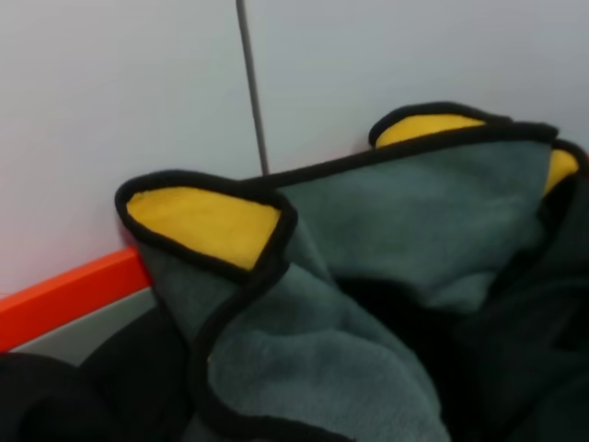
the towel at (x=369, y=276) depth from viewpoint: 349 mm
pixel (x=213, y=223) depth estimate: 347 mm
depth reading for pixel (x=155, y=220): 339 mm
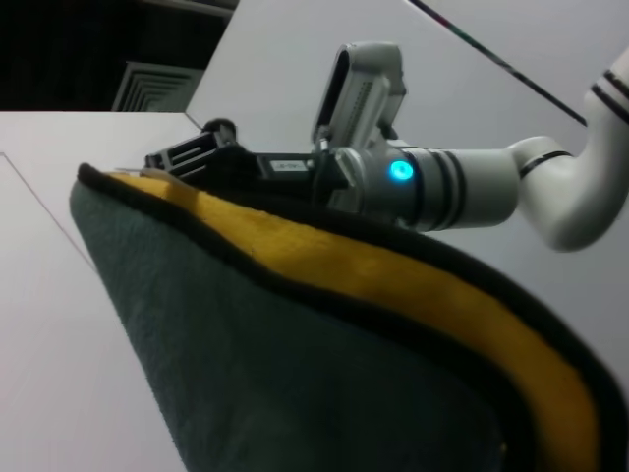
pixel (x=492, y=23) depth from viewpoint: 784 mm
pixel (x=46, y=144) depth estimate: 813 mm
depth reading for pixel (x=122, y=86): 2191 mm
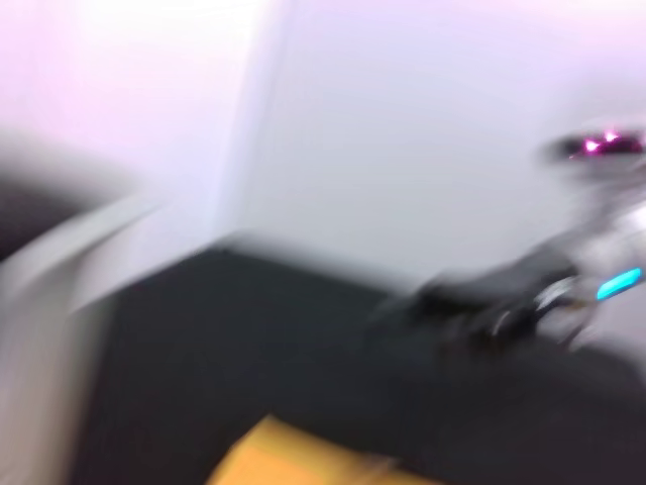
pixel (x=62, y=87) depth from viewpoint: 477 mm
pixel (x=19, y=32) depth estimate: 460 mm
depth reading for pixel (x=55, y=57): 470 mm
